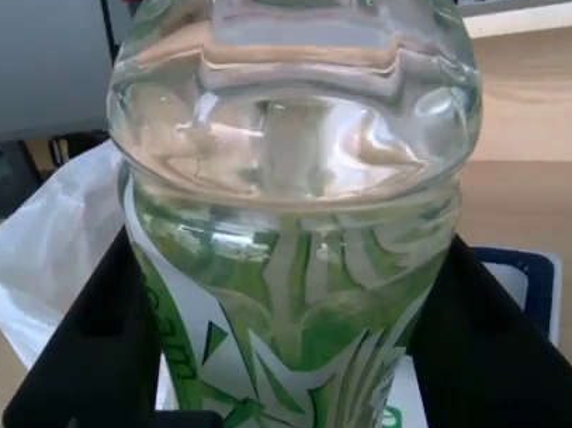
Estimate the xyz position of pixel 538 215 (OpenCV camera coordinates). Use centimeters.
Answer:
(28.9, 0.2, 55.2)

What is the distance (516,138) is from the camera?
543 mm

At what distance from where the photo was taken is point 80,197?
36.3 cm

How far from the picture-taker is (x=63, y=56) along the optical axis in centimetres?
67.6

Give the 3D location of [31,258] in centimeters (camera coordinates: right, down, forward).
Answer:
(-18.7, 3.3, 32.2)

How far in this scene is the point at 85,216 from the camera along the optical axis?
1.172 ft

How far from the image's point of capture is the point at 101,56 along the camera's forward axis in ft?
2.162

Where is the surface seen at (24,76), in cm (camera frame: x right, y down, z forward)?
(-41.8, -22.1, 69.8)

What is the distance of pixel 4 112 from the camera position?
72.1 centimetres

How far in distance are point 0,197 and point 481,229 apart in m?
0.778

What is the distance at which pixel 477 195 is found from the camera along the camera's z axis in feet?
1.911

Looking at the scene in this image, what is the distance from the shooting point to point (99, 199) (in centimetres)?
37.0

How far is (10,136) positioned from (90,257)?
0.502m

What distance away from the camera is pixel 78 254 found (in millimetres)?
350
